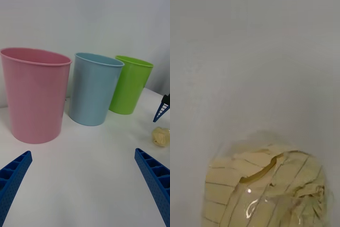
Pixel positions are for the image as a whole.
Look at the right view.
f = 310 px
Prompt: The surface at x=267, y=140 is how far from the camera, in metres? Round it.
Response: It's roughly 0.18 m from the lens.

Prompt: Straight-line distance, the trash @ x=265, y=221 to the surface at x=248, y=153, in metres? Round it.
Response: 0.04 m

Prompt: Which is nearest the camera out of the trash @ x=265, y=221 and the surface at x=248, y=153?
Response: I'd say the trash @ x=265, y=221.

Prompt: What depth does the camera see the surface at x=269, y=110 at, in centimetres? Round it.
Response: Maybe 18 cm.

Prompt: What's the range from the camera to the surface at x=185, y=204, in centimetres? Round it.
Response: Estimated at 18 cm.

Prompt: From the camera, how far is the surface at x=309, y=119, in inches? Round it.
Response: Depth: 7 in.

